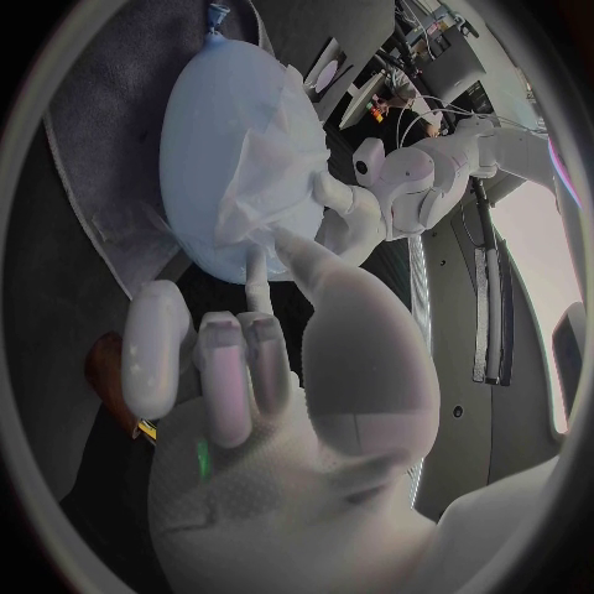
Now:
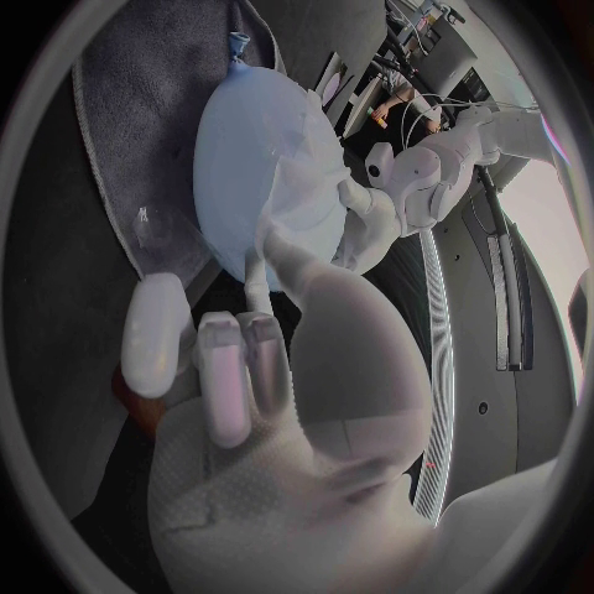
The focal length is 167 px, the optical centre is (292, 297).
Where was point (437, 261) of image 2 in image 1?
[423, 267]
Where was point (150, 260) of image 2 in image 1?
[117, 249]
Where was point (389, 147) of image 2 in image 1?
[380, 144]
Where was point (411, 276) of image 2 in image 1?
[396, 277]
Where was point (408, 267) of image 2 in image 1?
[394, 268]
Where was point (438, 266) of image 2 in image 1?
[424, 271]
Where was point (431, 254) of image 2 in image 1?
[418, 258]
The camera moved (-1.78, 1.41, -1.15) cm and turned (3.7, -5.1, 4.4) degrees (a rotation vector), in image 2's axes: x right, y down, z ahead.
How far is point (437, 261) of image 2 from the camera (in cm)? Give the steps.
In image 1: (423, 267)
Lens distortion: too large to triangulate
Depth: about 163.7 cm
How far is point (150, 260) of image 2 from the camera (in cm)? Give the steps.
In image 1: (117, 249)
Lens distortion: too large to triangulate
Depth: about 14.6 cm
